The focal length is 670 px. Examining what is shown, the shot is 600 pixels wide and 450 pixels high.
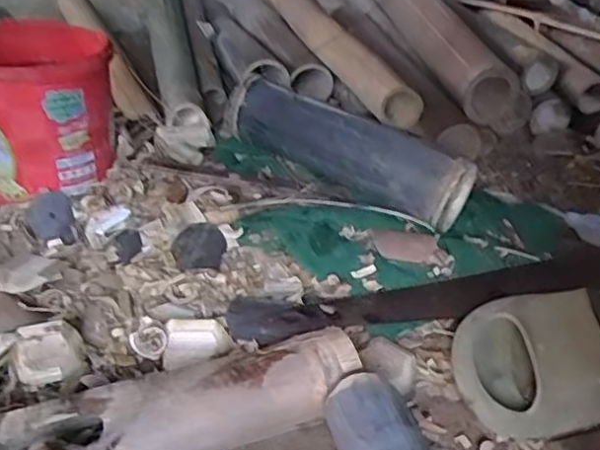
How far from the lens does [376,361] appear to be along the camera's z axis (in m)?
0.525

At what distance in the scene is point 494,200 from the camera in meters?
0.767

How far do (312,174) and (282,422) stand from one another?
32.9 centimetres

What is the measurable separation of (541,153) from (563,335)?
444mm

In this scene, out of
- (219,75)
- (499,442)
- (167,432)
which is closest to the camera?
(167,432)

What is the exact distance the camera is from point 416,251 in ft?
2.066

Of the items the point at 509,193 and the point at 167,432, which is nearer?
the point at 167,432

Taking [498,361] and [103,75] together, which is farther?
[103,75]

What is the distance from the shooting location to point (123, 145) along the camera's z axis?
2.248ft

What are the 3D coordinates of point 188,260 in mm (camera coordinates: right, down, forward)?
(-99, 31, 596)

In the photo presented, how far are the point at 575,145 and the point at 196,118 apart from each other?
499 millimetres

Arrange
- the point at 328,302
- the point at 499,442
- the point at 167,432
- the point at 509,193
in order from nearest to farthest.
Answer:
the point at 167,432, the point at 499,442, the point at 328,302, the point at 509,193

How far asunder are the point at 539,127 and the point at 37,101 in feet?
2.136

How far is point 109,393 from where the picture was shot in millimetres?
435

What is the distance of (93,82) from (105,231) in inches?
5.36

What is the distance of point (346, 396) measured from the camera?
43.5 centimetres

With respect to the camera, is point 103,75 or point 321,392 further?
point 103,75

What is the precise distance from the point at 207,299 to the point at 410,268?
0.185 metres

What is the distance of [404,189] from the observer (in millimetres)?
663

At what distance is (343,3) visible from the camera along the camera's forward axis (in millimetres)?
1179

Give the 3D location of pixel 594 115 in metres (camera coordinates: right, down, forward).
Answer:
(0.389, -0.144, 0.877)

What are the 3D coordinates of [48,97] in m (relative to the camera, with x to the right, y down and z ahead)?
(-0.217, -0.110, 0.592)

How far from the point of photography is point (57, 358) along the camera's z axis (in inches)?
19.15
